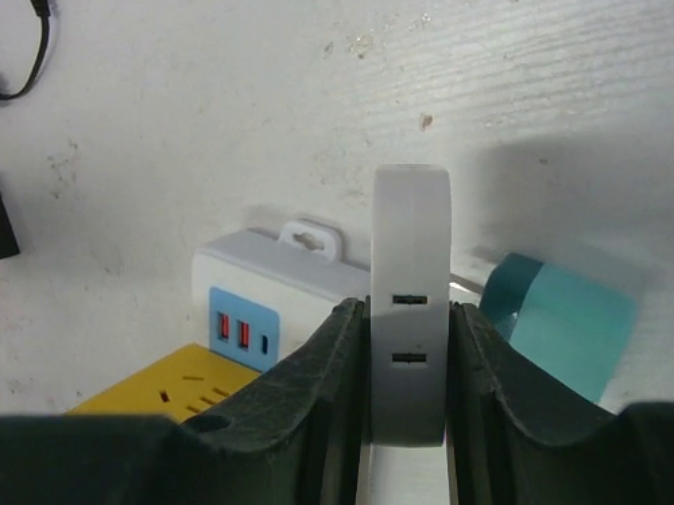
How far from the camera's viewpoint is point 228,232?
266mm

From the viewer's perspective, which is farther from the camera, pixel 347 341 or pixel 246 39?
pixel 246 39

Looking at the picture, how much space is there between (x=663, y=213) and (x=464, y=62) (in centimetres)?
7.9

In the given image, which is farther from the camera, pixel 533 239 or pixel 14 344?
pixel 14 344

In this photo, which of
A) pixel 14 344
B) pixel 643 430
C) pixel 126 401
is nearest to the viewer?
pixel 643 430

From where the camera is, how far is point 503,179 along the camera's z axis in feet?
0.63

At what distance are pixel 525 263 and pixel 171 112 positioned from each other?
167 mm

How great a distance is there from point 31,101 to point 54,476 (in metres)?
0.32

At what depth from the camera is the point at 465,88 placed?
18.9cm

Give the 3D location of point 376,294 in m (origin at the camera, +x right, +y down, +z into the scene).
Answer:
(0.008, 0.008, 0.119)

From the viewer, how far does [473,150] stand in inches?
7.62

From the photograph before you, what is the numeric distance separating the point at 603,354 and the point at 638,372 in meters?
0.03

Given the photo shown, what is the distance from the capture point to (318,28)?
0.21 metres

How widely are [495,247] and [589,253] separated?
0.03 m

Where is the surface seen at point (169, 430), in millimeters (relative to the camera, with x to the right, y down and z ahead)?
(-11, 12, 42)

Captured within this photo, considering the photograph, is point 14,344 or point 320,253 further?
point 14,344

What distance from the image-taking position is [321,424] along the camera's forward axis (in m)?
0.08

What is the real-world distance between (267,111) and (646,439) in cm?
21.8

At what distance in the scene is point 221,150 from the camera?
254mm

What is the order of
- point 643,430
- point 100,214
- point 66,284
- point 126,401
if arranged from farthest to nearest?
1. point 66,284
2. point 100,214
3. point 126,401
4. point 643,430

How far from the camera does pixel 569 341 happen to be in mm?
168

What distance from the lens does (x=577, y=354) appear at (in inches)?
6.62

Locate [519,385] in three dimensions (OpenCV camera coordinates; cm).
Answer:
(2.8, 2.0, 8.6)
